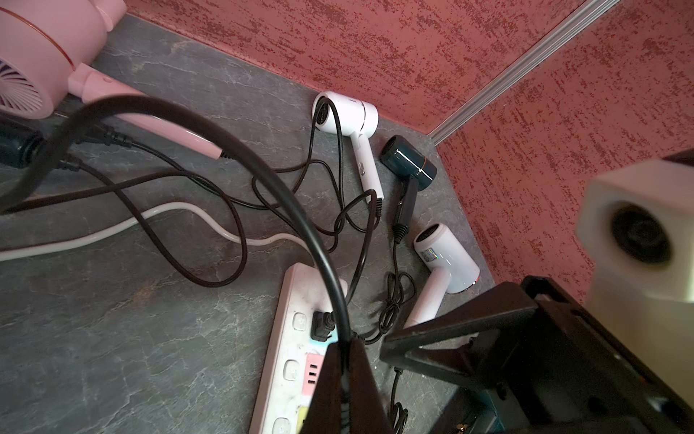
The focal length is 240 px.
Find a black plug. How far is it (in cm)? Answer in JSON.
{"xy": [324, 321], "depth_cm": 25.3}
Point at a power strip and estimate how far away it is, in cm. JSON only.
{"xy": [295, 354], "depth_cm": 24.2}
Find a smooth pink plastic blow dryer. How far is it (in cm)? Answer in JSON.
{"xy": [76, 26], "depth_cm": 22.3}
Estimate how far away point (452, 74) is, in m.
0.613
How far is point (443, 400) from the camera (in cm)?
37.1
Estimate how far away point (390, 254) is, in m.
0.438
